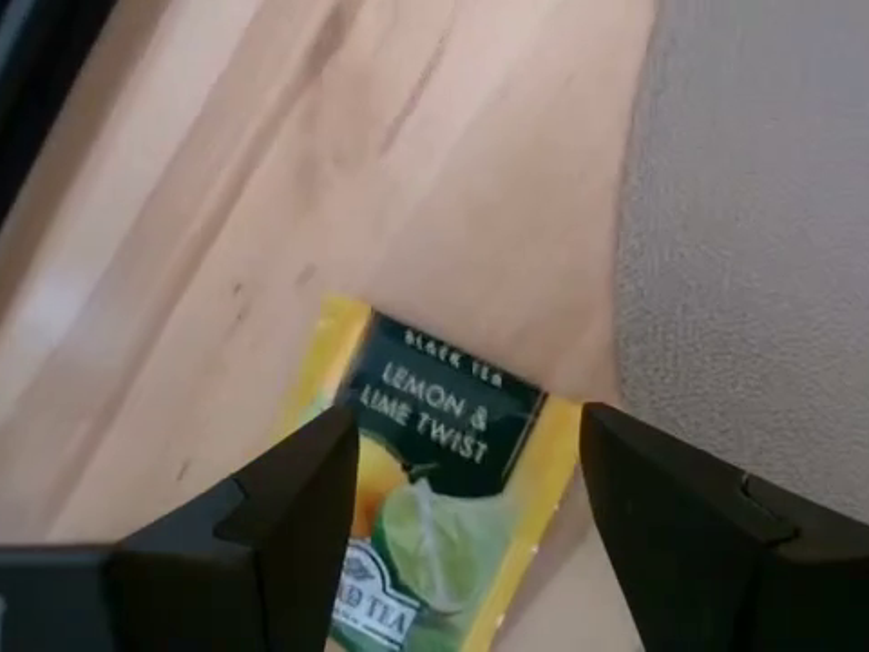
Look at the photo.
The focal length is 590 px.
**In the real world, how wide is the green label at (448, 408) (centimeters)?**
2.7cm.

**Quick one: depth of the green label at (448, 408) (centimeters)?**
11.9cm.

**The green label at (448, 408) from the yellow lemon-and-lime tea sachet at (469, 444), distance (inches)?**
0.3in.

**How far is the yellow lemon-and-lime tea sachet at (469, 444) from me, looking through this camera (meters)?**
0.118m.

